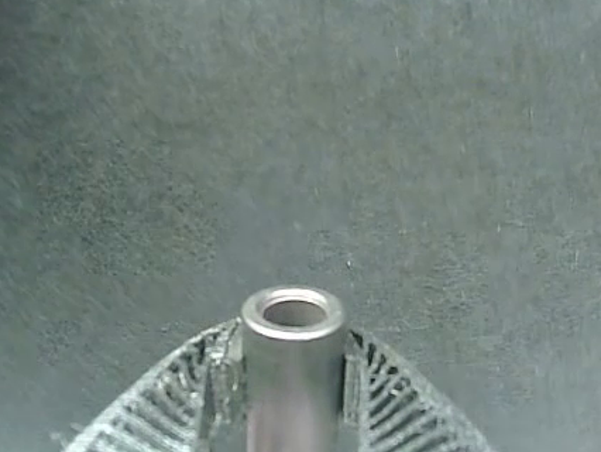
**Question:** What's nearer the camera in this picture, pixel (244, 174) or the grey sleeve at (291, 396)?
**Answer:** grey sleeve at (291, 396)

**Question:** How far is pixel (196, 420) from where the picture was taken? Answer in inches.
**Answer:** 4.0

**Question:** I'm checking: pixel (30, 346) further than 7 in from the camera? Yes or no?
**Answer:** yes

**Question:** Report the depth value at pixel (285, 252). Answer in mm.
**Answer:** 238

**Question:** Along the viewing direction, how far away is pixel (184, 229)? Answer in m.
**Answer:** 0.245

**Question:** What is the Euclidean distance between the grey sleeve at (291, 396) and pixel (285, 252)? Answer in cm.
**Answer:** 12.0

